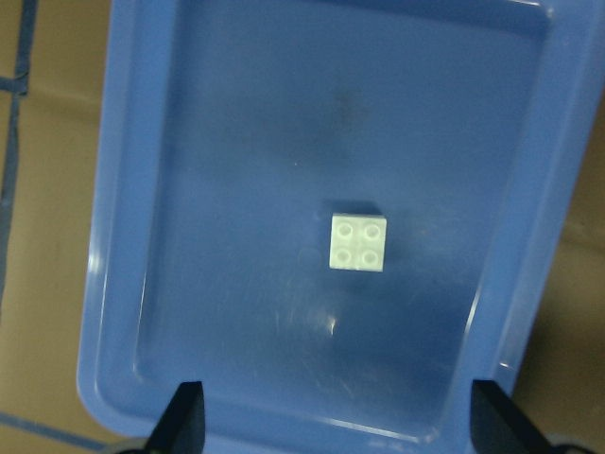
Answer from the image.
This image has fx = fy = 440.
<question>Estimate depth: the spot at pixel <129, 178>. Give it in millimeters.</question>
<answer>About 246 millimeters</answer>
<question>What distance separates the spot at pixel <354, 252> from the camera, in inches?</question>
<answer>About 9.6 inches</answer>
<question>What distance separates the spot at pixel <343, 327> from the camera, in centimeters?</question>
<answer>About 25.6 centimeters</answer>
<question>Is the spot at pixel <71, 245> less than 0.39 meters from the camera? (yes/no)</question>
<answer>Yes</answer>
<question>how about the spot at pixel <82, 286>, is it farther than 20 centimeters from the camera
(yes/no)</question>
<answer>Yes</answer>
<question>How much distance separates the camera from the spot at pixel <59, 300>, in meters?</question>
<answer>About 0.272 meters</answer>
